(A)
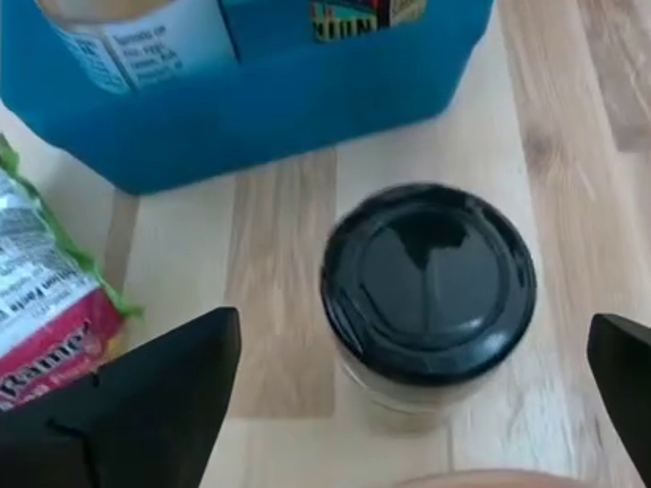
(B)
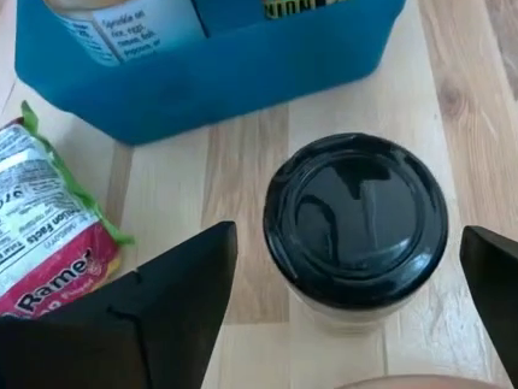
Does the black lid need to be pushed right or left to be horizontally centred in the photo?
left
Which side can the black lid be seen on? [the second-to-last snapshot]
right
